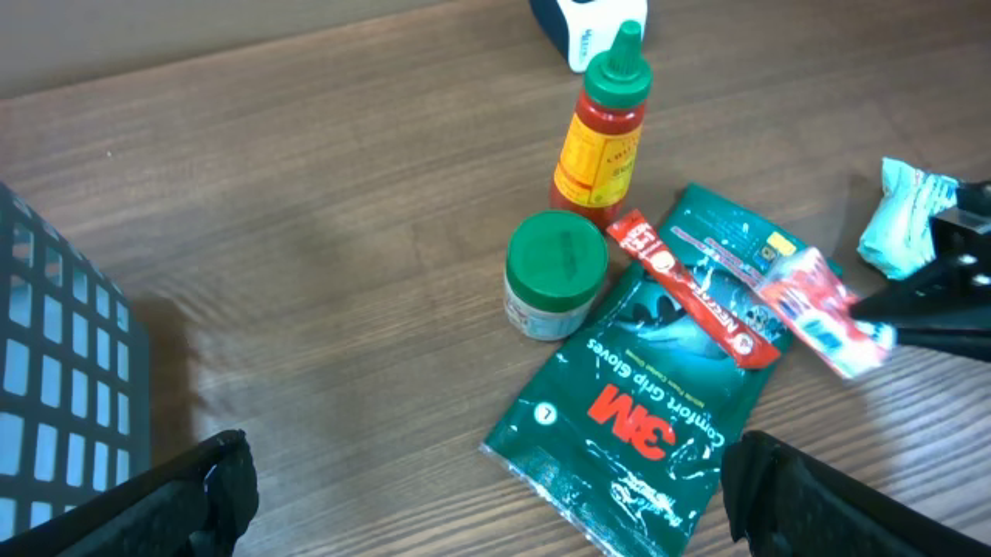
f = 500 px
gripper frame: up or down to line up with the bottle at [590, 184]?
down
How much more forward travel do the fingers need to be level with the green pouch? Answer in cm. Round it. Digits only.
19
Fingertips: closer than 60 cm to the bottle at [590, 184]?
yes
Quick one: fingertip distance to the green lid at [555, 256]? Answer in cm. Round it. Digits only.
24
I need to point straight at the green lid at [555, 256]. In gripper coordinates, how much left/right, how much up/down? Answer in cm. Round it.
right 4, then down 6
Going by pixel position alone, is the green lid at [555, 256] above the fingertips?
yes
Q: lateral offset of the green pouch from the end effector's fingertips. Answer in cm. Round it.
right 9
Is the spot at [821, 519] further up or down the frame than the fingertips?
down
